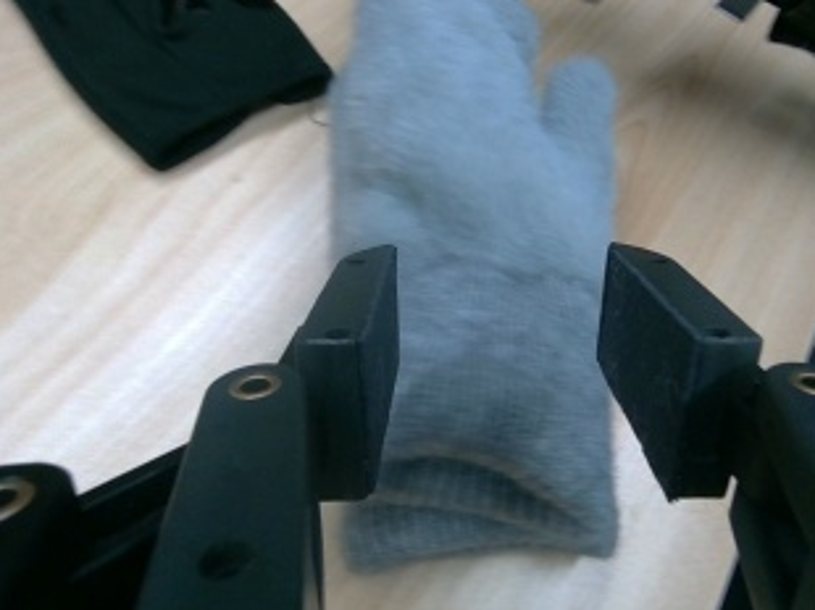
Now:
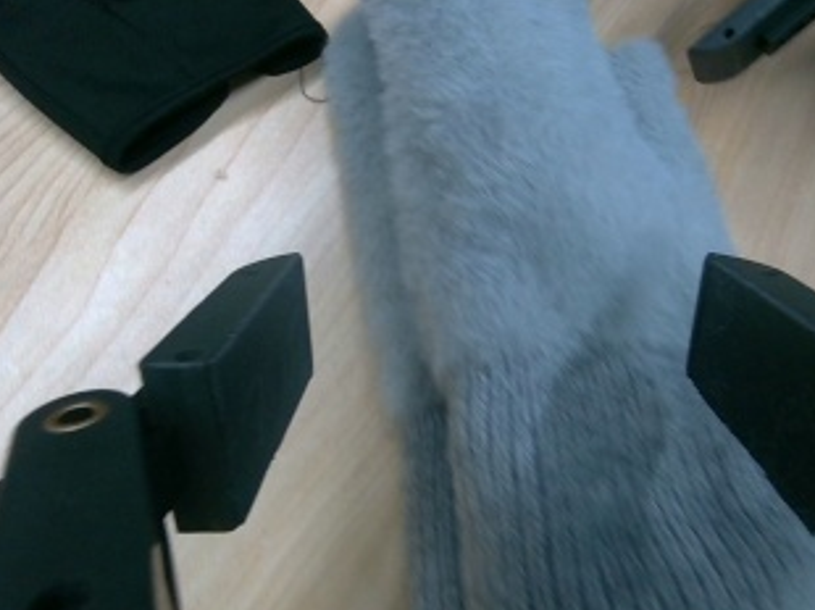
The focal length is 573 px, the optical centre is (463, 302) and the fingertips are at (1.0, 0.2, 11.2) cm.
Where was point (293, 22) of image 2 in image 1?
[306, 63]
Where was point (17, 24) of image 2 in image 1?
[91, 54]
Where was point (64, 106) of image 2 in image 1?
[120, 117]
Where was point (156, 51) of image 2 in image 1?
[195, 79]
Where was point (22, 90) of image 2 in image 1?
[90, 103]
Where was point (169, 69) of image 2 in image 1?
[204, 94]
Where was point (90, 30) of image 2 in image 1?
[146, 61]
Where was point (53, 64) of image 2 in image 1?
[115, 84]
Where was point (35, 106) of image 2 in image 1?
[98, 115]
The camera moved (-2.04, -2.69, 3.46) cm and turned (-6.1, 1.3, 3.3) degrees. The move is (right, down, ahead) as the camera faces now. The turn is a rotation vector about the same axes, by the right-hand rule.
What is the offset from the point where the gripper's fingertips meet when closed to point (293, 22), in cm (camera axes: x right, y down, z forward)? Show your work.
Same point in image 1: (306, 63)
Lens distortion: small, but the shift is too small to rely on once the turn is undone
Depth by eye ≈ 20.2 cm
Right of the camera = (x - centre x) * depth / focal length = (293 - 463) * 20.2 / 573 = -6.0 cm
Down from the camera = (y - centre y) * depth / focal length = (22 - 302) * 20.2 / 573 = -9.9 cm
Offset = (right, down, depth) - fingertips = (-6.0, -9.9, 20.2) - (1.0, 0.2, 11.2) = (-7.0, -10.1, 9.0) cm
Would closing now pinch that exact spot? no
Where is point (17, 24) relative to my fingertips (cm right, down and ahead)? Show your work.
Same point in image 1: (91, 54)
Lens distortion: small
Corrected for the turn = (91, 54) rotated by (6.1, -1.3, -3.3) degrees = (35, -3)
Shift in y = -3 - 24 = -27 px
Pixels from centre = -3 - 302 = -305 px
Depth = (focal length * move down - pixels from centre * move ahead) / shift = (573 * (-2.69) - (-305) * 3.46) / (-27) = (-1541.37 - (-1055.3)) / (-27) = -486.07 / (-27) = 18.0 cm
Right of the camera ≈ -14.2 cm
Down from the camera ≈ -8.8 cm
Offset = (right, down, depth) - fingertips = (-14.2, -8.8, 18.0) - (1.0, 0.2, 11.2) = (-15.2, -9.0, 6.8) cm
Would closing now pinch that exact spot? no
